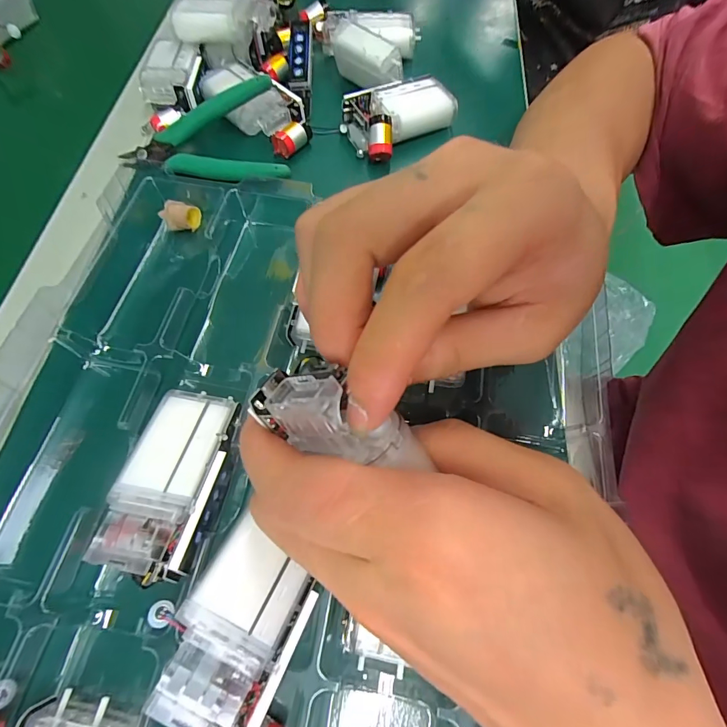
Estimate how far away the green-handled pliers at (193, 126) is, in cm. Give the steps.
Edges: (120, 156), (290, 173)
Actual size across the line of sight ≈ 12.3 cm
Size in pixels = sqrt((290 - 120)^2 + (173 - 156)^2) = 171 px
Focal length ≈ 390 px
Distance = focal length * actual size / size in pixels = 390 * 12.3 / 171 = 28.1 cm
